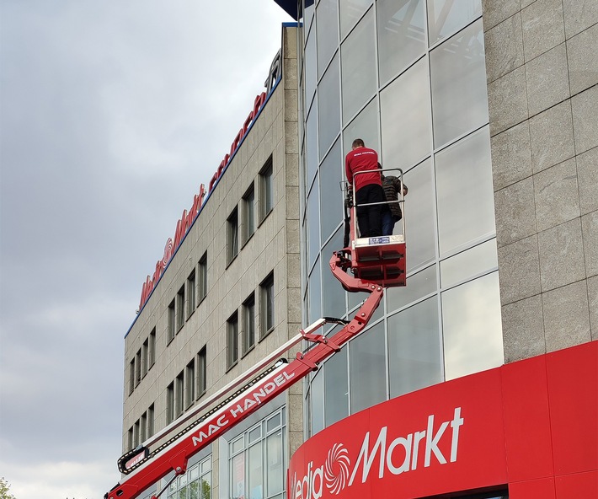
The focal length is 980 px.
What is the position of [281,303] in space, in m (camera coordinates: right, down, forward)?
(-0.46, 1.45, 26.25)

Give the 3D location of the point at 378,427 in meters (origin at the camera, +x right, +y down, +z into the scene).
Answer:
(1.18, 2.64, 14.56)

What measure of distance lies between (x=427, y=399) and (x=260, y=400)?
106 inches

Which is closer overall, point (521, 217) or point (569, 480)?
point (569, 480)

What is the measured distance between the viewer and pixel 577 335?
12406mm

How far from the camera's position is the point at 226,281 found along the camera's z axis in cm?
3253

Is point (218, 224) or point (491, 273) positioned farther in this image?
point (218, 224)

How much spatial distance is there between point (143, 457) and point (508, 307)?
5.35m

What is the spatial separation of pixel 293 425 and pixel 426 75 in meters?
11.1

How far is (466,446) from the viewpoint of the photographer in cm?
1282

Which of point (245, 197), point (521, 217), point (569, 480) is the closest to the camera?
point (569, 480)

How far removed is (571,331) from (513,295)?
1254 mm

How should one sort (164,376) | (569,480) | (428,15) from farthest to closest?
1. (164,376)
2. (428,15)
3. (569,480)

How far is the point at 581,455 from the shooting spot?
11328 millimetres

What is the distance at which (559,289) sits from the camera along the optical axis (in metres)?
12.9

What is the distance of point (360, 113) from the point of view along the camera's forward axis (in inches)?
715

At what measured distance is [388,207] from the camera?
13.1 meters

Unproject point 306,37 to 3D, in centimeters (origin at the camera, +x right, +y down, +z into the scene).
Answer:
(17, -494, 2289)

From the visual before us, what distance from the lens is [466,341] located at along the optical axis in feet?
46.7

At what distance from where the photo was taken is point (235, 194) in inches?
1284

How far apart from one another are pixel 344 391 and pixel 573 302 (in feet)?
19.4

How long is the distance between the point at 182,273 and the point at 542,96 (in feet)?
90.8
